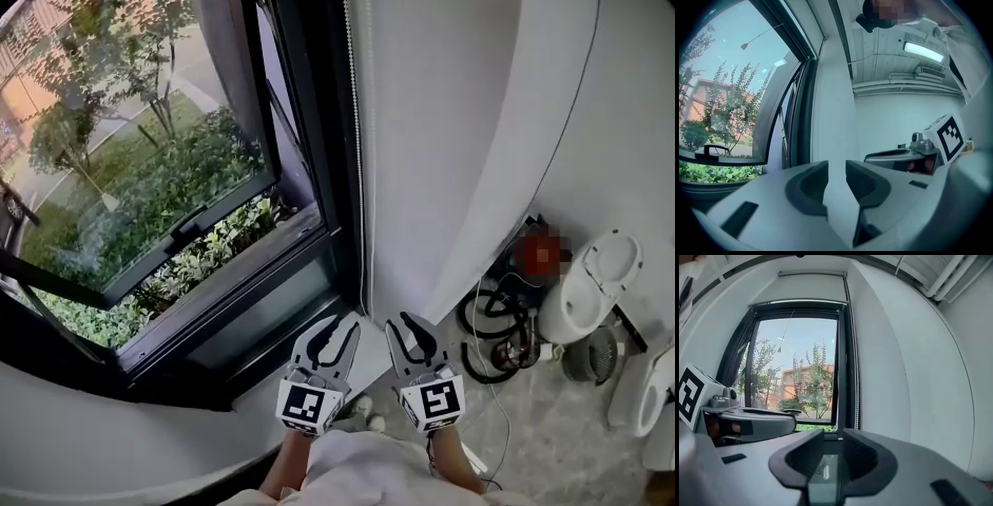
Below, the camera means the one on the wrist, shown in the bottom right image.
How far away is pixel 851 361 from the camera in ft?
1.308

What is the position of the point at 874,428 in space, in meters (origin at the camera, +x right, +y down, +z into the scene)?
(0.112, 0.139, 0.239)

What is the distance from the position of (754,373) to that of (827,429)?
65.8 centimetres

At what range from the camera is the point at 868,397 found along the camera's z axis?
292mm

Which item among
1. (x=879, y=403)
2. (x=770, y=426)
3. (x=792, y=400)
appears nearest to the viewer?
(x=770, y=426)

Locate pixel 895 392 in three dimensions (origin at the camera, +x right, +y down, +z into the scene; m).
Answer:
(0.124, 0.025, 0.173)

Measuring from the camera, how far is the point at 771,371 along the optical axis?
1.813ft

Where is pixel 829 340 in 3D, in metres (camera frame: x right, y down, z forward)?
(-0.044, -0.280, 0.616)

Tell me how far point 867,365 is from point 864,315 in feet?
0.722

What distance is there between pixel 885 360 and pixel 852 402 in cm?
20.4

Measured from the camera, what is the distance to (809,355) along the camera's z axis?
23.38 inches

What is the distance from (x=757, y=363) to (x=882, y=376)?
766mm

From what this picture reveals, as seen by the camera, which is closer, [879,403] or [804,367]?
[879,403]

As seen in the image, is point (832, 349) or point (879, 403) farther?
point (832, 349)

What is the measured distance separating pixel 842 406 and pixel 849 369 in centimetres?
16.3

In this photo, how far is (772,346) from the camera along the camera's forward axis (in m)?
0.559

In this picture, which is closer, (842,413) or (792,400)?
(842,413)

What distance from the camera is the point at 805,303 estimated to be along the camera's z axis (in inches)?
19.27

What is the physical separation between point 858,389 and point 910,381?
0.230 meters

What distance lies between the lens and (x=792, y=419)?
11.3 centimetres

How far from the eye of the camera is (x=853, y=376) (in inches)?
14.85

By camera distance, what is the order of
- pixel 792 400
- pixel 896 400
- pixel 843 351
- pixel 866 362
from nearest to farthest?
pixel 896 400 → pixel 866 362 → pixel 843 351 → pixel 792 400

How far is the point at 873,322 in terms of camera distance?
0.266 m
